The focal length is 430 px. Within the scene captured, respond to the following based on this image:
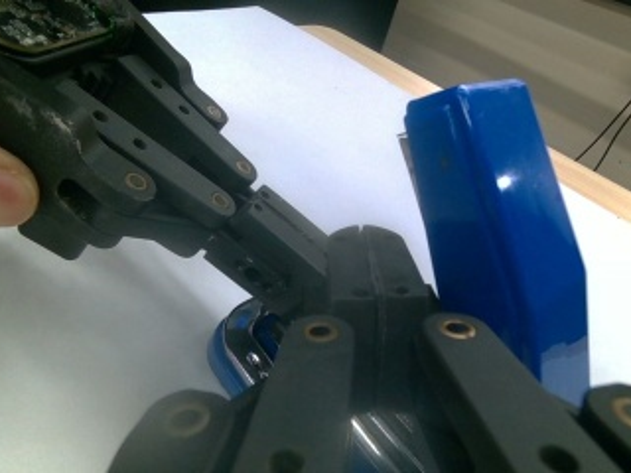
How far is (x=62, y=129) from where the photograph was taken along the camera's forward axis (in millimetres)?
87

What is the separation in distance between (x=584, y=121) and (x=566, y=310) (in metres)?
1.348

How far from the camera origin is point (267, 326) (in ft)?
0.466

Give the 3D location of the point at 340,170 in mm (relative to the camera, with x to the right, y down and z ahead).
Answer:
(15, -39, 250)

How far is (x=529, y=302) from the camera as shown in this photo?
7.2 centimetres

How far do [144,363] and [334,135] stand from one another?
188mm

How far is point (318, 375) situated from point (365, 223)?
16.4cm

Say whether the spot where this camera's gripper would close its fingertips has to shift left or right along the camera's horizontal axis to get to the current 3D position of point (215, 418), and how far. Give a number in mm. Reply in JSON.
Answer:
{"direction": "left", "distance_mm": 23}

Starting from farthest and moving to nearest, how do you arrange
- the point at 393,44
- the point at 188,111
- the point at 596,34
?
1. the point at 393,44
2. the point at 596,34
3. the point at 188,111

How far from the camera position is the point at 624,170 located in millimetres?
1165

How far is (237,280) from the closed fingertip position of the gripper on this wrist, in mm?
34

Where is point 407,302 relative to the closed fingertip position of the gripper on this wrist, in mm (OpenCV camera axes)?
(6, 3, -36)

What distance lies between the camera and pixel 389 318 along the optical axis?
2.99 inches

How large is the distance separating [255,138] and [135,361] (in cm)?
15.5

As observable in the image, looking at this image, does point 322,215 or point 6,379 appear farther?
point 322,215

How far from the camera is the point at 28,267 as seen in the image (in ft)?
0.539

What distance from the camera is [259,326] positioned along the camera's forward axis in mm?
142

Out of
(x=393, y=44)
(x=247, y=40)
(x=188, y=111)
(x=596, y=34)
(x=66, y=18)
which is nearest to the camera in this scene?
(x=66, y=18)

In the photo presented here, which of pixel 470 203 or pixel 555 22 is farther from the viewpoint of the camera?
pixel 555 22

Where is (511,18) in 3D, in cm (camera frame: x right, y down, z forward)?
(55.5, -61.6, 119.5)

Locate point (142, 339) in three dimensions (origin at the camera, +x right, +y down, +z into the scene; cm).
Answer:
(-6.0, 3.6, 15.0)

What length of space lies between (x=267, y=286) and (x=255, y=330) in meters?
0.026

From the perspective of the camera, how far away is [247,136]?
0.850 ft

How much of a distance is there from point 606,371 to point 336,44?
40.9 cm

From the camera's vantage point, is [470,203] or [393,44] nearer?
[470,203]

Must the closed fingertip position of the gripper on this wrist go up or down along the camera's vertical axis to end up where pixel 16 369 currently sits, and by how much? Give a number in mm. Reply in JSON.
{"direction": "down", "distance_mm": 34}

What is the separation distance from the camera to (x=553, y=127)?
4.047 feet
